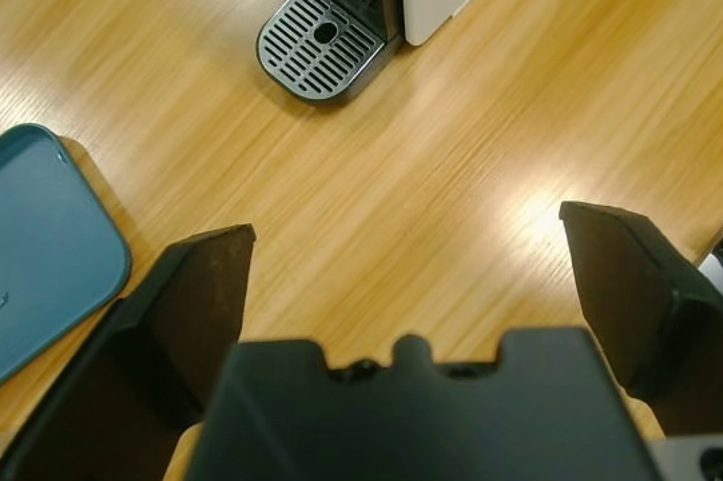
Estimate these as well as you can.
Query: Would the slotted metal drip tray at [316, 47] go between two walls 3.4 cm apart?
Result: no
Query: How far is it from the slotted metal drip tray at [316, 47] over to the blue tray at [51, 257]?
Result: The distance is about 26.8 cm.
